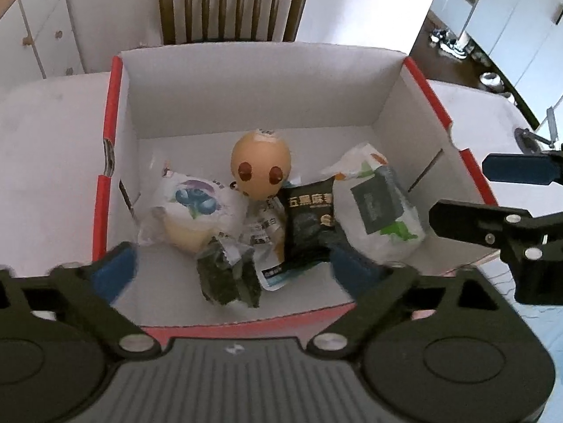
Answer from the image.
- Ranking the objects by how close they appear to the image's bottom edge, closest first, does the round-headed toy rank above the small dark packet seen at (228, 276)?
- No
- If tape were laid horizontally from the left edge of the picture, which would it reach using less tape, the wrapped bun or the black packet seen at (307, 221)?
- The wrapped bun
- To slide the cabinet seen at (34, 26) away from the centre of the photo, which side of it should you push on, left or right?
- Right
